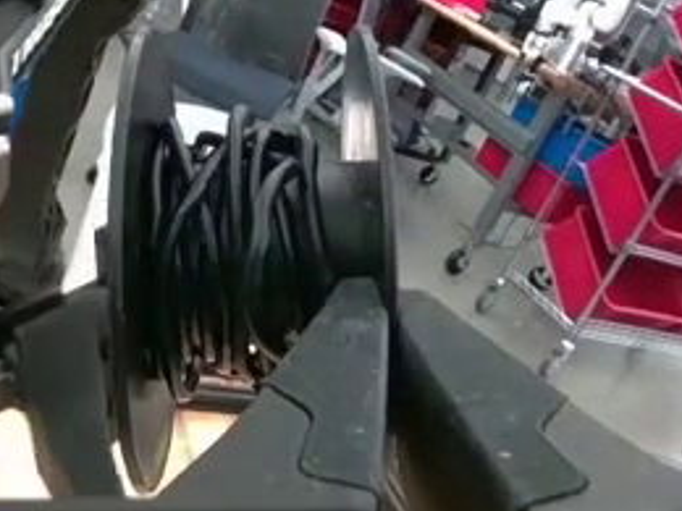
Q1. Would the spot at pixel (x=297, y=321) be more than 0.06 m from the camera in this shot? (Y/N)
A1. Y

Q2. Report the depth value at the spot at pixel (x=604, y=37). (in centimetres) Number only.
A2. 350.8

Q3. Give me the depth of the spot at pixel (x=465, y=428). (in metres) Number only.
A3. 0.072

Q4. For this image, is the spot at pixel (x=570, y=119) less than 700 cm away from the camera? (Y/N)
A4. Y

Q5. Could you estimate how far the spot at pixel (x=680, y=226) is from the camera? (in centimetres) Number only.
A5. 329.6

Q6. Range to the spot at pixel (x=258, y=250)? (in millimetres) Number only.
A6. 118

